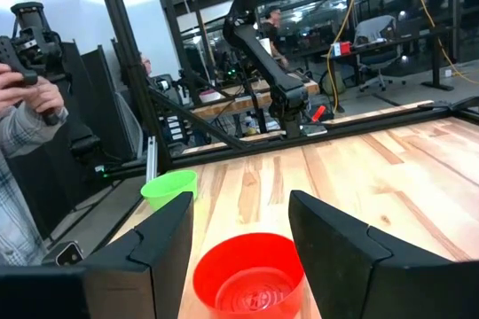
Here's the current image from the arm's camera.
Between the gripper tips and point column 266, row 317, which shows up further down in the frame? point column 266, row 317
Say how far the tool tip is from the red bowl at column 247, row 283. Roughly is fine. ~27 cm
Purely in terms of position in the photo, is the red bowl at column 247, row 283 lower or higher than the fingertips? lower
